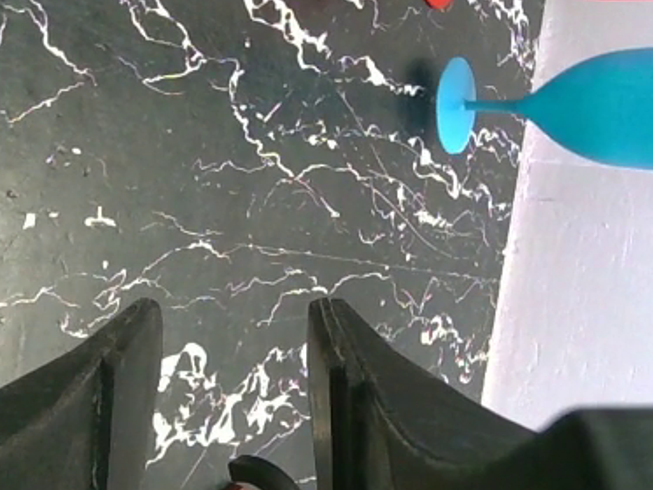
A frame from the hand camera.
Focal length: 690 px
**How far is the point at (x=613, y=357) from where the picture was taken? I need it in cm. Tell me briefly.**
It's 73.2 centimetres away.

**What's the depth to the point at (x=603, y=149)? I need it in cm. Tell me briefly.**
Its depth is about 46.0 centimetres.

**Between the point at (x=652, y=67) and the point at (x=592, y=350), what's the distance? I need it in cm. Tell me briefly.**
~38.4 centimetres

**What's the distance between the point at (x=375, y=359) and the point at (x=603, y=149)? I need it in cm. Tell me briefly.**
Straight line: 40.3 centimetres.

**Can you estimate how far the point at (x=284, y=69) is from the point at (x=613, y=357)? I need it in cm. Tell me briefly.**
I'd say 52.2 centimetres.

**depth check: the point at (x=592, y=350) beyond the point at (x=375, y=359)?**
yes

**Estimate depth: the point at (x=107, y=265). I need it in cm. Tell me briefly.**
That's 28.8 centimetres.

**From where the camera stands, is the point at (x=284, y=69) or the point at (x=652, y=67) closer? Tell me briefly.**
Going with the point at (x=284, y=69).

